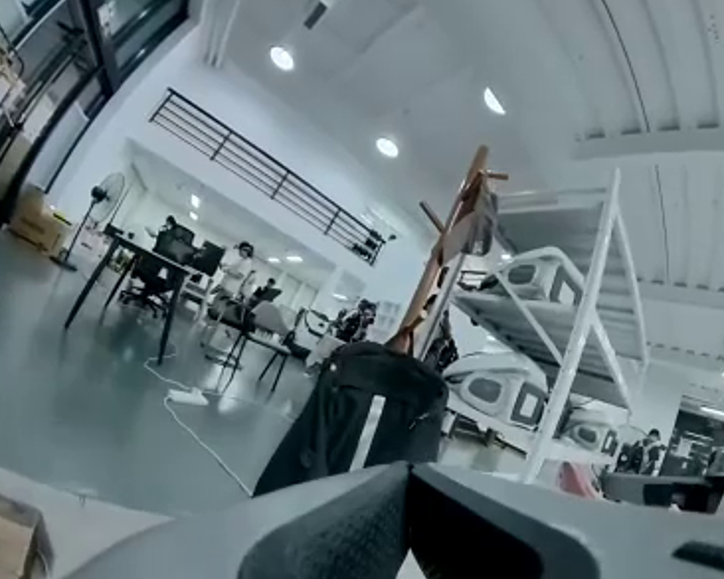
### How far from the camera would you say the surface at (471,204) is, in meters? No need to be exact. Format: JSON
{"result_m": 0.72}

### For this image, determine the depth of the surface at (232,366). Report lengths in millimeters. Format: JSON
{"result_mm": 2950}

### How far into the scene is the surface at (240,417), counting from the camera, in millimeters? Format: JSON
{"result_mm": 1848}

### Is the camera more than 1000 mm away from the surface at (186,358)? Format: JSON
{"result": true}

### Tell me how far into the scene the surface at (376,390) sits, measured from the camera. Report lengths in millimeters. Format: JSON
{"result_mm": 591}

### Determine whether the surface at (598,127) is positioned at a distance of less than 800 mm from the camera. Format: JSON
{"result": false}

